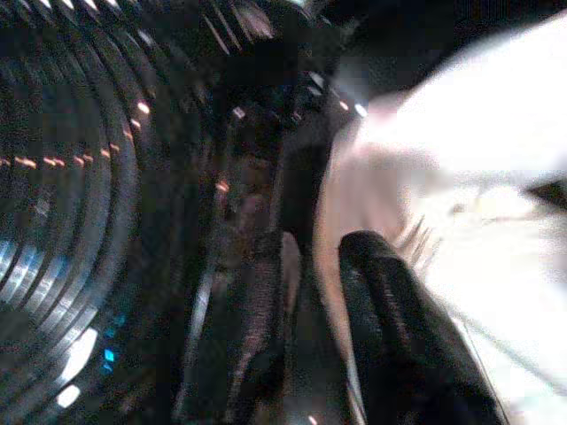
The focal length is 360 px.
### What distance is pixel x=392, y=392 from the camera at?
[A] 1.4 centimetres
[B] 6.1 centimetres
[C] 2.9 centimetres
B

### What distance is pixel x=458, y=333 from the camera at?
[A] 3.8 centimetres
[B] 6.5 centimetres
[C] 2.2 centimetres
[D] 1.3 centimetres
B

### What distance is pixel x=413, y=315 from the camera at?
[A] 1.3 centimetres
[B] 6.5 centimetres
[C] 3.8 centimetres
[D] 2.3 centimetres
B

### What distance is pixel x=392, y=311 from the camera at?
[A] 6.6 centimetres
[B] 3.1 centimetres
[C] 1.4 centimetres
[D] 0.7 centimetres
A

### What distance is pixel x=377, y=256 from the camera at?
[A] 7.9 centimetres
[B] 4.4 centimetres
A

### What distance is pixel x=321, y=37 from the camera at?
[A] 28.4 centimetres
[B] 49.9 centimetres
A

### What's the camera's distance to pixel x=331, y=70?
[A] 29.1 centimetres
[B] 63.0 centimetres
A

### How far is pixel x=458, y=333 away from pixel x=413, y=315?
0.9 centimetres

